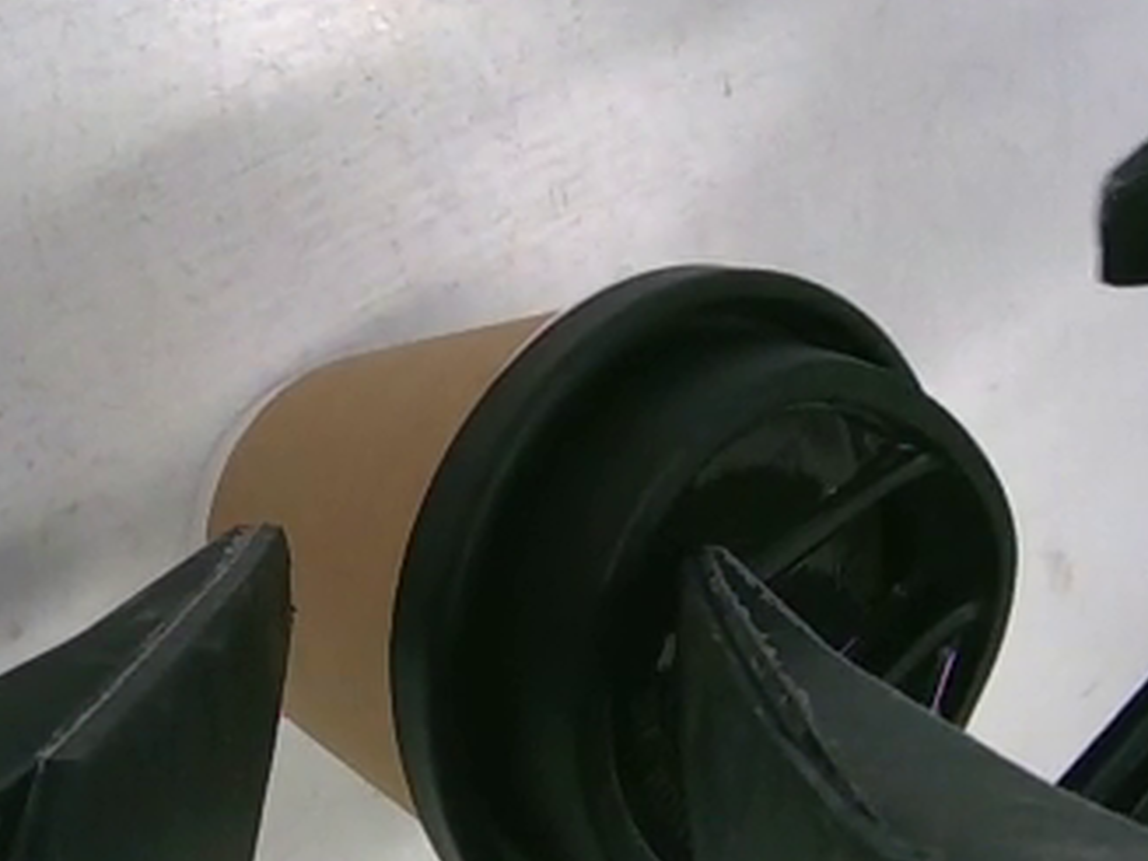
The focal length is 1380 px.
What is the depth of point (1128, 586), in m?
0.411
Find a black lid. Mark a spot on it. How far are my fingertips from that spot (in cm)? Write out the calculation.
Where the fingertips would meet: pixel (474, 569), depth ≈ 14.9 cm
Black lid: pixel (694, 411), depth ≈ 15.3 cm
Ahead = object depth − fingertip depth = 15.3 − 14.9 = 0.4 cm
Right of the fingertips ≈ 2.4 cm
Down from the fingertips ≈ -1.7 cm
Total distance = √(ahead² + right² + down²) = √(0.4² + 2.4² + (-1.7)²) = 3.0 cm
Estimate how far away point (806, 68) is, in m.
0.316
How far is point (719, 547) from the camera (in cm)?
14.1
